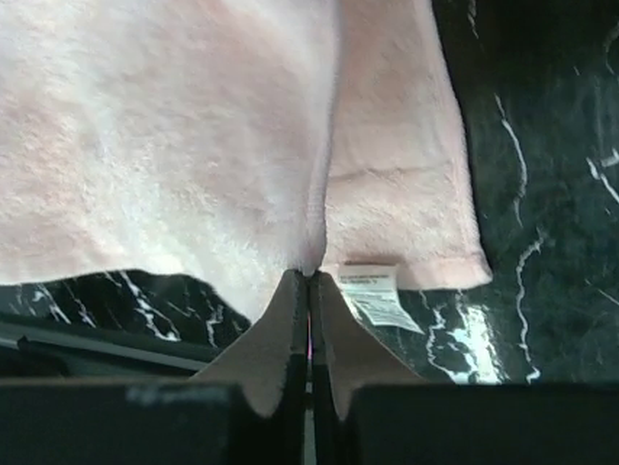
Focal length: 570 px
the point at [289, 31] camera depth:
207 mm
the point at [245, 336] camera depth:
99 mm
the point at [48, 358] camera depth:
525 mm
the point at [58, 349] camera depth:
511 mm
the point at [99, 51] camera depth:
259 mm
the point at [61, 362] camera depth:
519 mm
